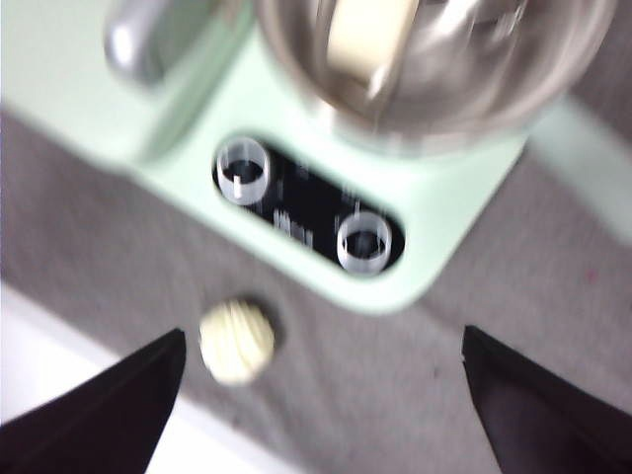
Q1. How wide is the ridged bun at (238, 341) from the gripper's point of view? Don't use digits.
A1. Six centimetres.

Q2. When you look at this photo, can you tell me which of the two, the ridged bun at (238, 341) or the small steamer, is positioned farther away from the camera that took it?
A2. The ridged bun.

